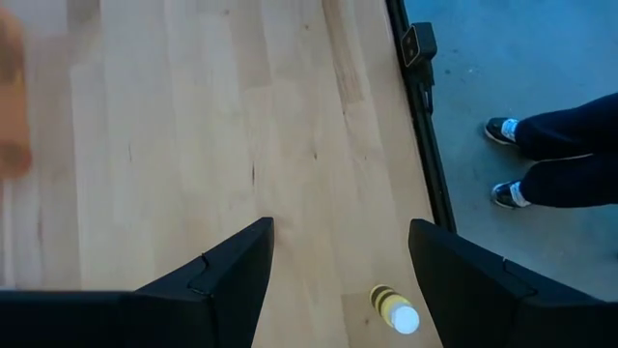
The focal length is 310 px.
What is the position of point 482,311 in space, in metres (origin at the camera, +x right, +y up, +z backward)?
(0.037, -0.029, -0.068)

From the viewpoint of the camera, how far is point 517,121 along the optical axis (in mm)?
1254

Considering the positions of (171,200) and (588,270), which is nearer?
(171,200)

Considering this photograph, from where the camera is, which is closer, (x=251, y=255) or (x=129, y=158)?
(x=251, y=255)

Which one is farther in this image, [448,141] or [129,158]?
[448,141]

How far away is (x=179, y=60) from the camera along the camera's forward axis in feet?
1.481

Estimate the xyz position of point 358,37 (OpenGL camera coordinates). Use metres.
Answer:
(0.070, 0.210, -0.468)

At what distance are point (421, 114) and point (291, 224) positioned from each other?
0.798 ft

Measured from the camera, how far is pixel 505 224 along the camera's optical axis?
4.168 ft

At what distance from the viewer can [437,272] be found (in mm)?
86

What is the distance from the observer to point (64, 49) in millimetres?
448

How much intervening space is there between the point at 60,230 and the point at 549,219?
158.0cm

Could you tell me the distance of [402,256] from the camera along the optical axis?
41.9cm

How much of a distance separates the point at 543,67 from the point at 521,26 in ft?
0.694

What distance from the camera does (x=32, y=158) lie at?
423 mm

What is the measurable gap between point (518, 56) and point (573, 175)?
0.639 metres

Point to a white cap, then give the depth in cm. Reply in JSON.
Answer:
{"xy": [406, 320], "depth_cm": 31.2}

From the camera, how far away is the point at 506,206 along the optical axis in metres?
1.280
